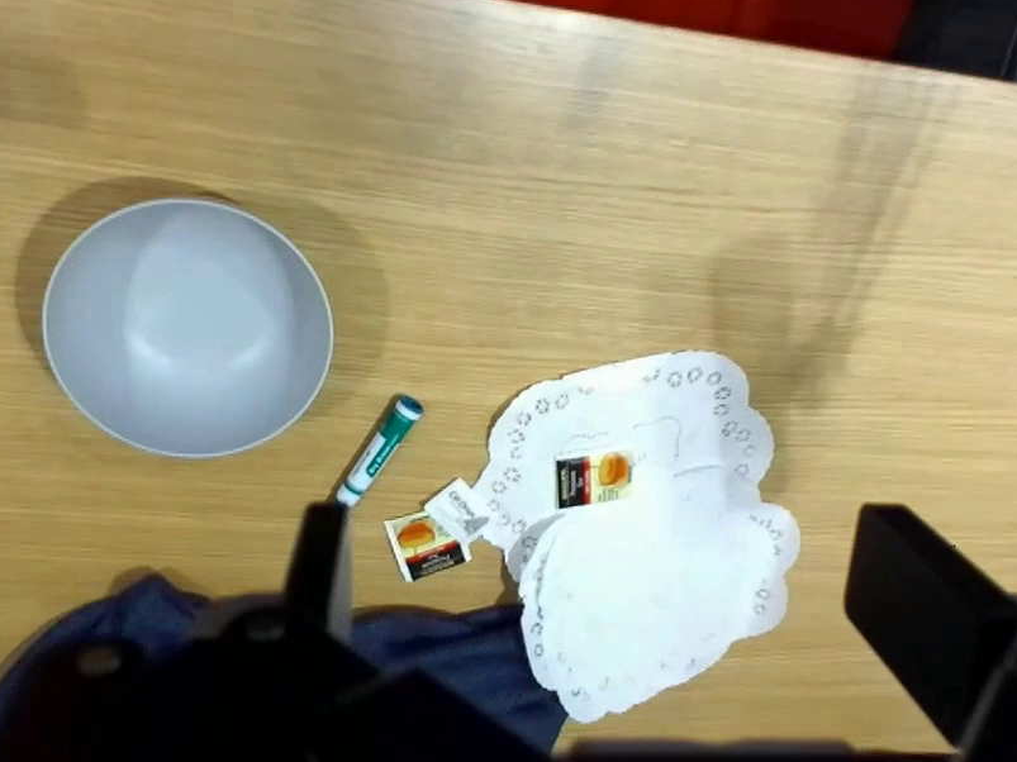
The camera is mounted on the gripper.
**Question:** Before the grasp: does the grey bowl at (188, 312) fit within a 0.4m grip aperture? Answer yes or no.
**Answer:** Yes

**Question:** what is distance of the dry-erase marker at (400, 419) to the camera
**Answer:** 0.669m

